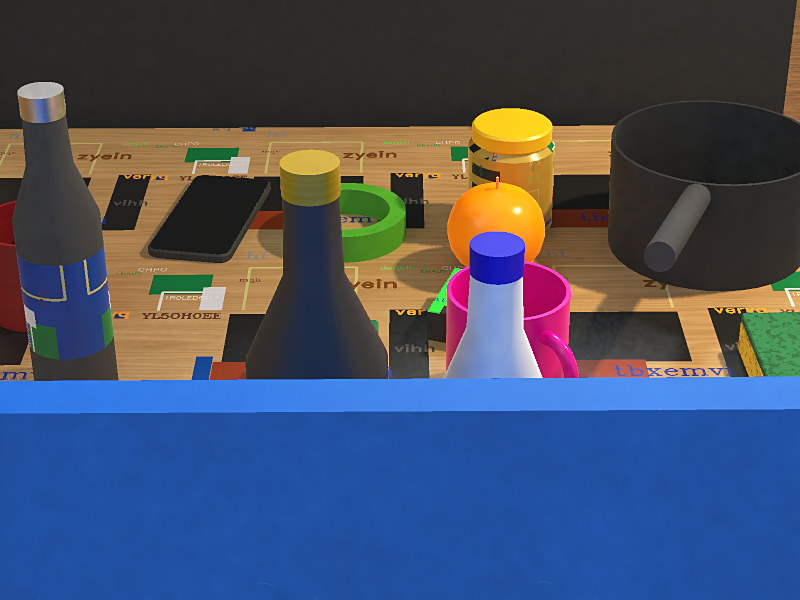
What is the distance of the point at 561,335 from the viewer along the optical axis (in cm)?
111.2

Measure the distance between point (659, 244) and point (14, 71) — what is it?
29.78 inches

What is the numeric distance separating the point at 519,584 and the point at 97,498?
150 millimetres

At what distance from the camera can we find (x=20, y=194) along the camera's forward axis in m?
1.094

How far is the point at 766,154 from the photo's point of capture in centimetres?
138.9

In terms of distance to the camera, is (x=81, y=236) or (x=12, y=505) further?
(x=81, y=236)

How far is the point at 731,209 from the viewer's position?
1.257 metres

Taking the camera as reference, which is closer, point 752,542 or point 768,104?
point 752,542

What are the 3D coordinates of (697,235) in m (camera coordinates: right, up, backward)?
(0.235, 0.051, -1.274)

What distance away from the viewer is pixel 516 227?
1276 millimetres

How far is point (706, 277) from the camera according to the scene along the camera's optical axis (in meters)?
1.291

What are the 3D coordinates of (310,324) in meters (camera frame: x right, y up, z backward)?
(-0.046, -0.012, -0.822)

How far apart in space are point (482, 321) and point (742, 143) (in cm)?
59.3

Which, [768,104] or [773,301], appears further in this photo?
[768,104]

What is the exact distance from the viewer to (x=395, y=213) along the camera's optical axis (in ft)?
4.483

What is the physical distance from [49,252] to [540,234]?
404 millimetres

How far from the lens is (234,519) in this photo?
0.555 m
